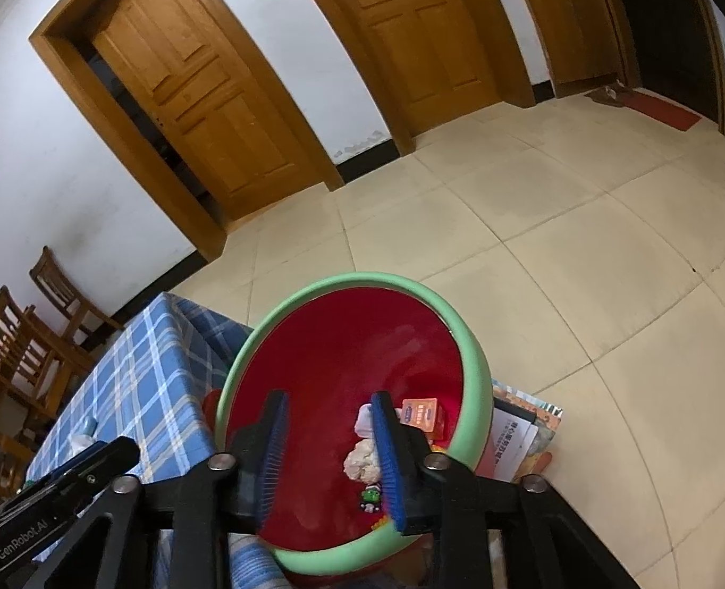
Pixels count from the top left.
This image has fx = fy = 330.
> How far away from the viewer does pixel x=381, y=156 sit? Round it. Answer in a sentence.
Pixel x=381, y=156 lies at roughly 1.73 meters from the camera.
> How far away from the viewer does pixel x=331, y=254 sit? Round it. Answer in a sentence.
Pixel x=331, y=254 lies at roughly 1.37 meters from the camera.
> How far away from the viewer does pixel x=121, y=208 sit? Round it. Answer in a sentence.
Pixel x=121, y=208 lies at roughly 1.56 meters from the camera.
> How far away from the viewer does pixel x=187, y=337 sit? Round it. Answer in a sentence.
Pixel x=187, y=337 lies at roughly 0.44 meters from the camera.
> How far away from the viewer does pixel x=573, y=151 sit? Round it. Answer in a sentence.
Pixel x=573, y=151 lies at roughly 1.16 meters from the camera.
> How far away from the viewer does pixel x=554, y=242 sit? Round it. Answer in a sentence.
Pixel x=554, y=242 lies at roughly 0.90 meters from the camera.
